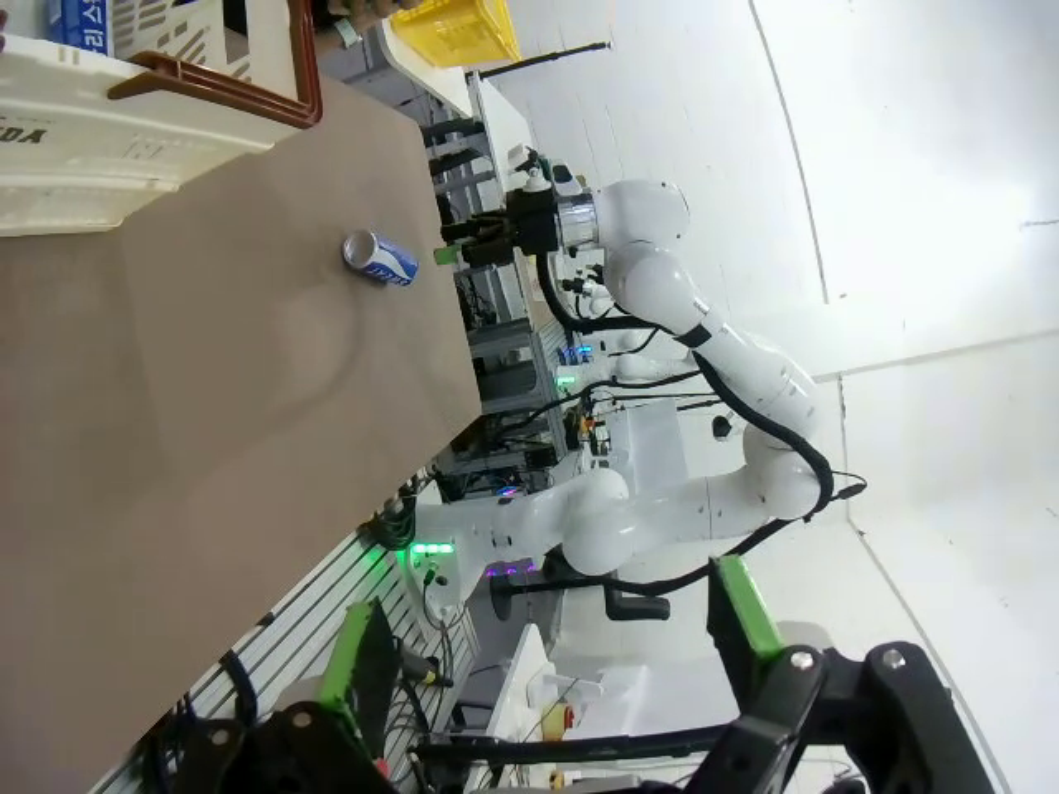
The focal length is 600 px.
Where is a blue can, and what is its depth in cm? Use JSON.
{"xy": [381, 258], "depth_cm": 74.3}
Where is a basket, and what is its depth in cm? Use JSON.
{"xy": [100, 118], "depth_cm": 19.5}
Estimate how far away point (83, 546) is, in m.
0.31
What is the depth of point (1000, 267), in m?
3.53
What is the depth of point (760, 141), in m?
3.88
